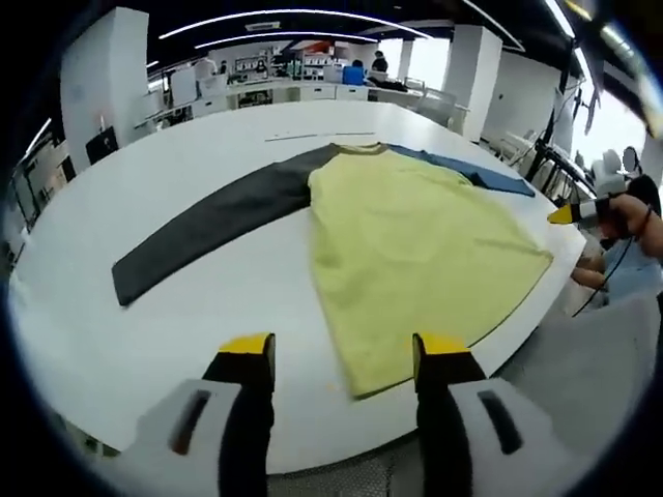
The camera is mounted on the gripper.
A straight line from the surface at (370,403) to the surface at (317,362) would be 2 inches long.
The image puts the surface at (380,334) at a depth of 7 inches.
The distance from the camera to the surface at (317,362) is 6 inches.
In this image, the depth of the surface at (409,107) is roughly 100 inches.
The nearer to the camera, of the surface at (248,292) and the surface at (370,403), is the surface at (370,403).
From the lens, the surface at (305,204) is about 11 inches away.
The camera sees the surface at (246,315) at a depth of 7 inches.
